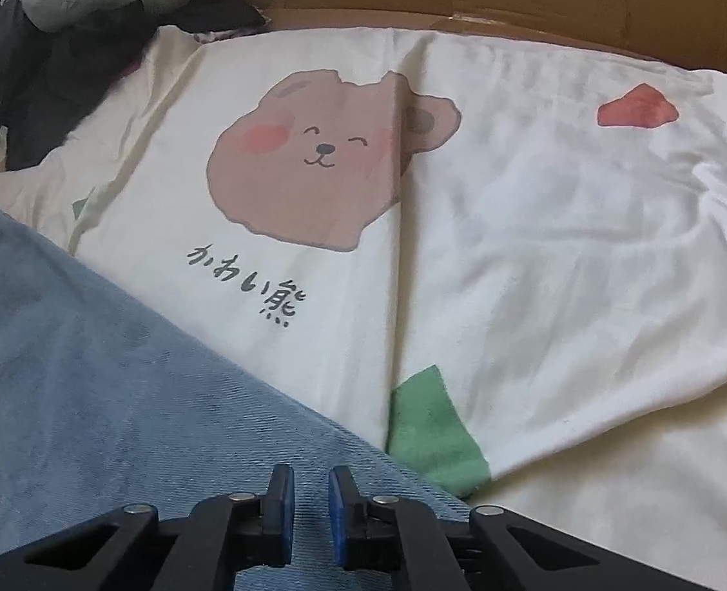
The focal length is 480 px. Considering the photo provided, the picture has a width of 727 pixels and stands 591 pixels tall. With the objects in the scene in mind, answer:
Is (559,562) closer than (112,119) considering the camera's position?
Yes

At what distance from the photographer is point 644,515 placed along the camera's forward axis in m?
0.147

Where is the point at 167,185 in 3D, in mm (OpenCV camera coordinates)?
(-153, -92, 353)

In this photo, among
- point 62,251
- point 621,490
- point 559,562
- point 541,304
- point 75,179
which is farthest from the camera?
point 75,179

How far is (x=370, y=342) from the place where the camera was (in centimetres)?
21.6

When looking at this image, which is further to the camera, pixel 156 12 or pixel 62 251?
pixel 156 12

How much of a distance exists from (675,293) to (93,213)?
0.416m

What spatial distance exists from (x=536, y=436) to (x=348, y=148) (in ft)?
0.732

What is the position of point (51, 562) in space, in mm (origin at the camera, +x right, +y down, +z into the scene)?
(-54, 45, 60)

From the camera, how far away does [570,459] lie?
0.550ft

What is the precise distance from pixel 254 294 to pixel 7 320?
0.199 meters

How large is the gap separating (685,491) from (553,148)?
220mm

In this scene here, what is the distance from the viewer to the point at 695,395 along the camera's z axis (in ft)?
0.534

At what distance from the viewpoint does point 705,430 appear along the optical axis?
0.514 ft

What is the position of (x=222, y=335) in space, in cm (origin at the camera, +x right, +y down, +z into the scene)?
(-7.4, 2.0, 24.3)

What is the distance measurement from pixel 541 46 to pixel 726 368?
33.9 cm

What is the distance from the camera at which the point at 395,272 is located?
23.6 cm

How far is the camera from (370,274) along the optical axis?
239 mm

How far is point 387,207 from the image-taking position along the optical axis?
0.864ft

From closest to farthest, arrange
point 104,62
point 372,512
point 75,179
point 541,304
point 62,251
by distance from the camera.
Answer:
point 372,512 < point 541,304 < point 62,251 < point 75,179 < point 104,62

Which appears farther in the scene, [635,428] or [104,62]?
[104,62]

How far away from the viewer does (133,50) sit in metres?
0.489

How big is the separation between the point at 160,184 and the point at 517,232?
27.3 centimetres
